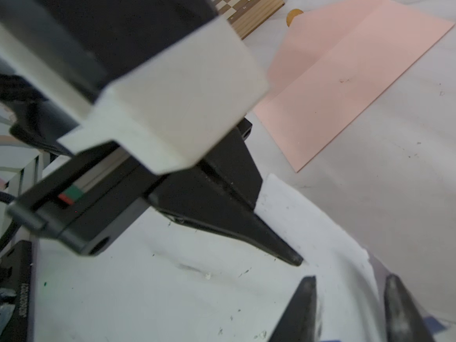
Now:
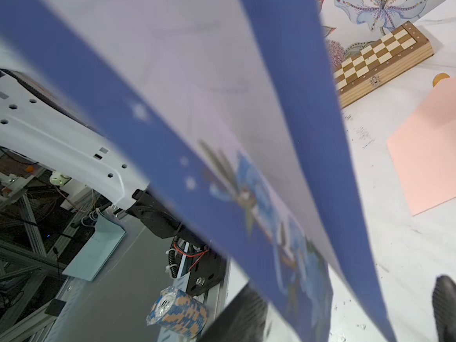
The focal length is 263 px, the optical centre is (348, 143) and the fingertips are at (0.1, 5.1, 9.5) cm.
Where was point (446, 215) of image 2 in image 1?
[333, 156]
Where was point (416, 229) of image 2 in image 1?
[304, 185]
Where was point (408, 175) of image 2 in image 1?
[282, 130]
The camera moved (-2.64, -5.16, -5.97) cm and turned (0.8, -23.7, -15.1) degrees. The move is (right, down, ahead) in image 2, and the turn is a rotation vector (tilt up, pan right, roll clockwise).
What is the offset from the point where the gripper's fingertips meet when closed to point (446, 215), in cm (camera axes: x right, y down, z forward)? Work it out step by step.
Match in image 1: (333, 156)
Lens distortion: small, but non-square pixels can throw off triangulation
Estimated depth ≈ 29.2 cm
Right of the camera ≈ 10.9 cm
Down from the camera ≈ 7.5 cm
From the fingertips = (right, down, depth) − fingertips = (10.9, 7.5, 29.2) − (0.1, 5.1, 9.5) = (10.8, 2.4, 19.7) cm
Between the fingers? no
